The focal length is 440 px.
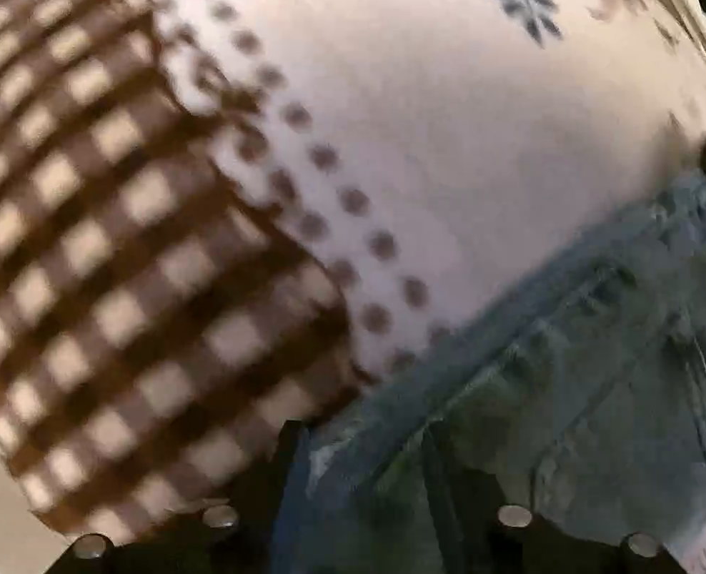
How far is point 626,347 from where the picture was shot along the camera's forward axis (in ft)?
0.466

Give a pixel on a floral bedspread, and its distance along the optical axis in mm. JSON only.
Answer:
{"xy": [466, 119], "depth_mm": 172}

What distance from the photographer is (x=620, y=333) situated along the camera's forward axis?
0.143m

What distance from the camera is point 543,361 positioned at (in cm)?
13.7

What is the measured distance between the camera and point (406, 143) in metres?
0.166

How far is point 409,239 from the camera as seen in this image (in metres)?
0.161

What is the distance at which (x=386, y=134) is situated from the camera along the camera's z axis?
165 millimetres
